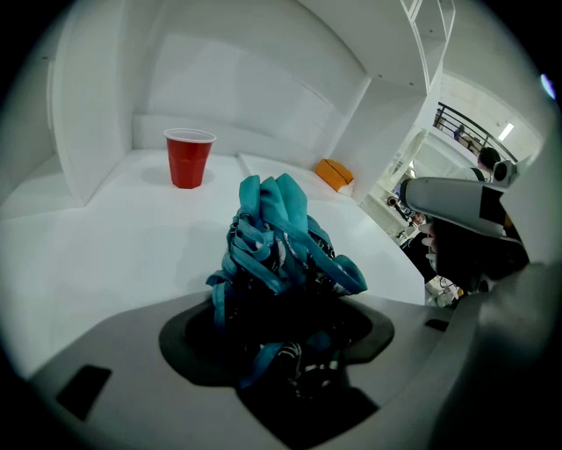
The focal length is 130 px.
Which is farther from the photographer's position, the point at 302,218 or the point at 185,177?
the point at 185,177

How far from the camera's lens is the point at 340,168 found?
0.473 m

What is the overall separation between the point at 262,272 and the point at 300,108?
1.636 ft

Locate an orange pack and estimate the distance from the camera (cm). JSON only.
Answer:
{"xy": [334, 173], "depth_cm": 46.9}

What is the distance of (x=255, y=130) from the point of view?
34.9 cm

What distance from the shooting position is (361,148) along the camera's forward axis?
454 millimetres

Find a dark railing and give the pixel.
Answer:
(461,132)

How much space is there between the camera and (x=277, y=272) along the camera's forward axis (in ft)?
0.284

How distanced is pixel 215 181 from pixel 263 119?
267 millimetres

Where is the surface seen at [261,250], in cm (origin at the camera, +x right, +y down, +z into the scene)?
(-1.3, 1.7, 8.7)

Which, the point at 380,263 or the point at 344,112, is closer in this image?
the point at 380,263

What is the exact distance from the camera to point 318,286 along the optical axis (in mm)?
85

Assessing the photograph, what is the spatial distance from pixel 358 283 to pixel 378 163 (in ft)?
1.751

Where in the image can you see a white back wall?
[237, 79]

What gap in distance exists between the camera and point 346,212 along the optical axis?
1.221 ft

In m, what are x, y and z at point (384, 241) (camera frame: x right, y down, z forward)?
(0.320, 0.052, 0.353)

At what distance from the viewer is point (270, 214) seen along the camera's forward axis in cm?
9.6

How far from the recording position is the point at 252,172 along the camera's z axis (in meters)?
0.289

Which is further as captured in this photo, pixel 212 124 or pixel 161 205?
pixel 212 124

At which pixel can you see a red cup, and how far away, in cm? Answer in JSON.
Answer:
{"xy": [190, 158], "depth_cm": 14.7}

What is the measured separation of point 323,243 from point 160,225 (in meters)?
0.174
